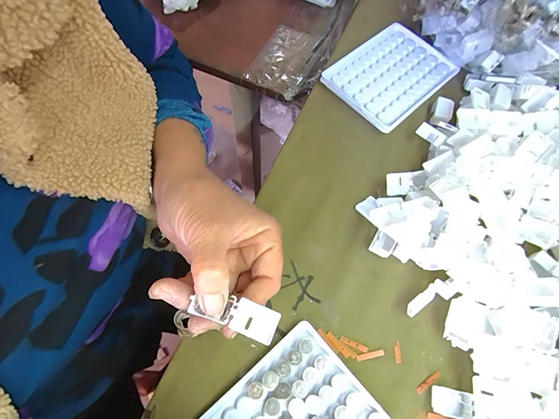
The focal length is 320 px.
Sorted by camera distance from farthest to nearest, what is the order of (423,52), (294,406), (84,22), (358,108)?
(423,52)
(358,108)
(294,406)
(84,22)

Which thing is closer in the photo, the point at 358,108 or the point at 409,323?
the point at 409,323

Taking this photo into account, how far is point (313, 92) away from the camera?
13.28 inches

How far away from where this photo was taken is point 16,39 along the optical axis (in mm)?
140

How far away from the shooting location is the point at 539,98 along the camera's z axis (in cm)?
29.1

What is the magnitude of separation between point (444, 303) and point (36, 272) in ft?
0.963

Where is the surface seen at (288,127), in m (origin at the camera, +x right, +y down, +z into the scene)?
(0.030, -0.270, 1.044)

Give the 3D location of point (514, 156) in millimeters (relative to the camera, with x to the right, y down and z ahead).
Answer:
(199, -45, 267)

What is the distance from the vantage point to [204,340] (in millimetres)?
244

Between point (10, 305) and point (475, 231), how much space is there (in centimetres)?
33.1

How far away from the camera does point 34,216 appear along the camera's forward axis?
20.6cm

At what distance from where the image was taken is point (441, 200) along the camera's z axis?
0.262 metres

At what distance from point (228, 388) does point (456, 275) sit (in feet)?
0.633

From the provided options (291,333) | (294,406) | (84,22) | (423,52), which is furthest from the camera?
(423,52)

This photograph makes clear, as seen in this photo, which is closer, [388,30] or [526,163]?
[526,163]

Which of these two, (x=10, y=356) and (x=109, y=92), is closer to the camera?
(x=10, y=356)

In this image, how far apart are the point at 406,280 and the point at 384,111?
168 millimetres

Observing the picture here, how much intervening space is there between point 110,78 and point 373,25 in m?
0.339

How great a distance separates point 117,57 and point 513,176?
319 mm

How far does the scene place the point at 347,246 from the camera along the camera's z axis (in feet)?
0.886

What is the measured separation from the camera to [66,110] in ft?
0.693

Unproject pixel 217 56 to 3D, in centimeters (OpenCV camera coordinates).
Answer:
(-8.0, -19.8, 40.8)

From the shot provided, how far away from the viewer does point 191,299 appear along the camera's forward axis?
0.196 metres
